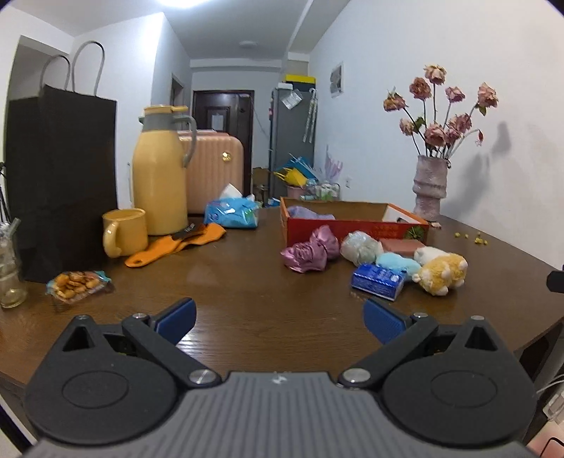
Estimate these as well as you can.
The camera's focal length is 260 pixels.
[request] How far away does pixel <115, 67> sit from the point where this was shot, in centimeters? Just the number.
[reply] 212.1
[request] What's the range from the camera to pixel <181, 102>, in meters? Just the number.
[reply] 3.719
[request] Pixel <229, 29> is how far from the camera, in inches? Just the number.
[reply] 107.5
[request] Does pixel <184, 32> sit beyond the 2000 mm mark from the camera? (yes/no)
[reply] Yes.
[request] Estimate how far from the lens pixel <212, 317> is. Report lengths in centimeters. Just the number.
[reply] 30.7
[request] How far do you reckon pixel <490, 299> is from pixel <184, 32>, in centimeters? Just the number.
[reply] 411.2
